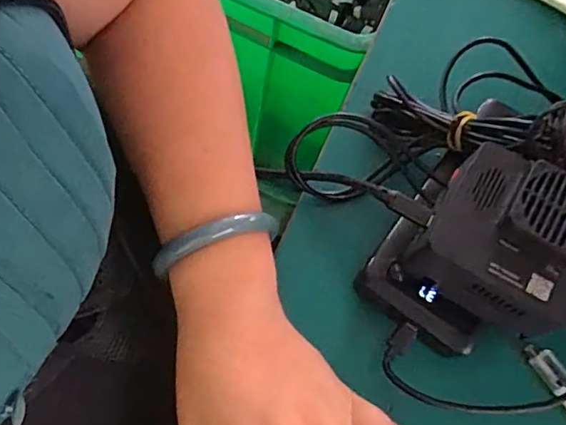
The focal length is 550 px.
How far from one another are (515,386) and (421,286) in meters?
0.081

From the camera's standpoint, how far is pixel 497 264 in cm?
27.7

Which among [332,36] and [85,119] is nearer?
[85,119]

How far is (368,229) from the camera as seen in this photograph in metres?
0.362

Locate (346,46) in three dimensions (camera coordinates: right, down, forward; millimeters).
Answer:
(49, -132, 454)

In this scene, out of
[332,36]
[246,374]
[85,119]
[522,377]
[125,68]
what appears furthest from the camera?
[332,36]

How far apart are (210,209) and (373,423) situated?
0.136 metres

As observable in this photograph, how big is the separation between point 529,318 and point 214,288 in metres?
0.155

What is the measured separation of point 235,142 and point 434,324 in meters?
0.150

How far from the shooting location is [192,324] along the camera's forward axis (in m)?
0.276

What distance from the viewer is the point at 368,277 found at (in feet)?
1.061

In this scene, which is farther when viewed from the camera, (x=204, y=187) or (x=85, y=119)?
(x=204, y=187)

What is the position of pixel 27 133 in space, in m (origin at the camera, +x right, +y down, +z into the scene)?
(-0.083, -0.025, 0.171)

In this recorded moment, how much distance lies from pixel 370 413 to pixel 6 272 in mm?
188

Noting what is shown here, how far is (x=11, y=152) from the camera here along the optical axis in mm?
166

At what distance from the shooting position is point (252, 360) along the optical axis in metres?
0.261

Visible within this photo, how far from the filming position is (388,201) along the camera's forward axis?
0.309m

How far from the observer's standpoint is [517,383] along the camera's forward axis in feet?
1.078

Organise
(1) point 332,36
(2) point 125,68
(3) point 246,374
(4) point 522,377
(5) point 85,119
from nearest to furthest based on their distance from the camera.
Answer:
(5) point 85,119 → (3) point 246,374 → (2) point 125,68 → (4) point 522,377 → (1) point 332,36

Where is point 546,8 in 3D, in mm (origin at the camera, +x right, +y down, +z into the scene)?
(189, -148, 428)

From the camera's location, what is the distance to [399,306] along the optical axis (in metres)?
0.318

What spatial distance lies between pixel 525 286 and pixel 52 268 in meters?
0.215
